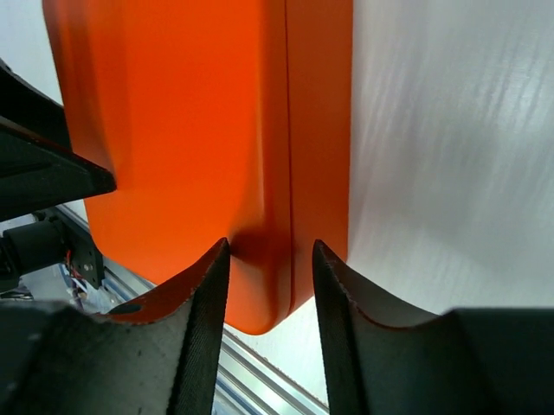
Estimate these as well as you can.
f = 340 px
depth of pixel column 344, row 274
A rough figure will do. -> 4 in
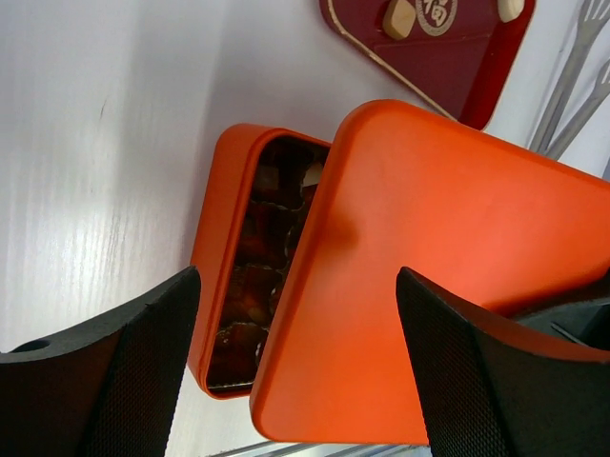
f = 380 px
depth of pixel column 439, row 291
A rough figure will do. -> 4 in
